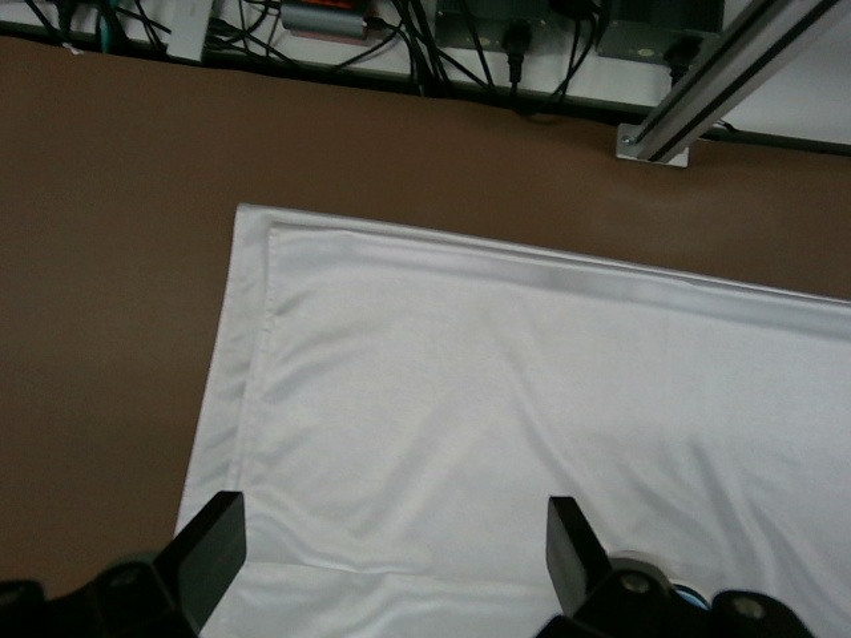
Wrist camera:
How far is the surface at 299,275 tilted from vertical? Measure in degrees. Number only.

85

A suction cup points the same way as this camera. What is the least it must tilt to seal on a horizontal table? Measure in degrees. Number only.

7

